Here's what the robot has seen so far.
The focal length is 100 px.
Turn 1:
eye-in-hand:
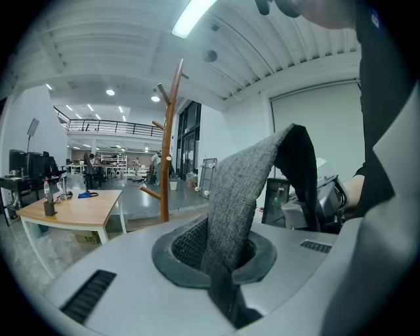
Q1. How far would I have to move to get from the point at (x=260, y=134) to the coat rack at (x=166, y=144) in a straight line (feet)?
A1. 6.0 feet

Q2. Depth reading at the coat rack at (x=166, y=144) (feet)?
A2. 1.2 feet

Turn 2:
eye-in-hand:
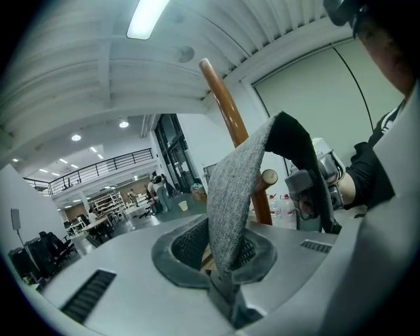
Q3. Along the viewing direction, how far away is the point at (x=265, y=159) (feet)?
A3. 5.5 feet

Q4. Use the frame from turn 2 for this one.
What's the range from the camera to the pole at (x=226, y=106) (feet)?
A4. 0.6 feet

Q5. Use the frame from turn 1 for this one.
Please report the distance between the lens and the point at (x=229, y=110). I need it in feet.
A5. 7.7 feet

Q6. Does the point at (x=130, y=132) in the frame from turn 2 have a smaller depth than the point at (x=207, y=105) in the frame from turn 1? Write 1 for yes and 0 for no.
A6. 0

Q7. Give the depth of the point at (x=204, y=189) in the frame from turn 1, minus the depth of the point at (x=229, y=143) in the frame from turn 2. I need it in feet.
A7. 2.5 feet

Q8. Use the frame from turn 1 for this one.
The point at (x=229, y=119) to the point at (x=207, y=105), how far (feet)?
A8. 2.2 feet

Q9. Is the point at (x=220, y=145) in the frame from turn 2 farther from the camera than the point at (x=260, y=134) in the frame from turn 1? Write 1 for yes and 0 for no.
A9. 1

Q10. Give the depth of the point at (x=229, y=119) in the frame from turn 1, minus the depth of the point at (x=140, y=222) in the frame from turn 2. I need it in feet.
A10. -2.0 feet

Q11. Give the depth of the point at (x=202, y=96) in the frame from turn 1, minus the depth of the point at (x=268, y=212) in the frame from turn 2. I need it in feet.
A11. 6.0 feet

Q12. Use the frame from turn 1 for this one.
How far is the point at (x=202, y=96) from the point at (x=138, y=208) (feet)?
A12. 9.2 feet

